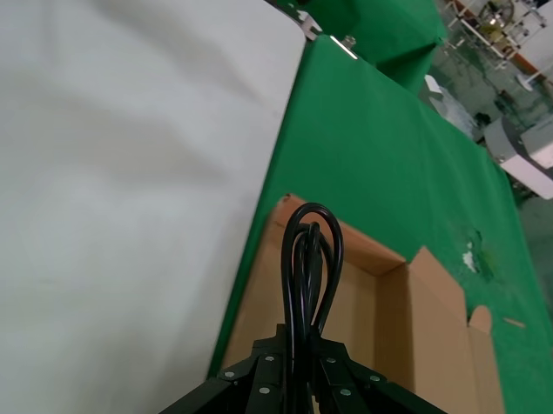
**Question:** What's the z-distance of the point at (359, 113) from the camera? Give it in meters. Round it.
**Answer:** 0.65

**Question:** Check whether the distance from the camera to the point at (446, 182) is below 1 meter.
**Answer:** Yes.

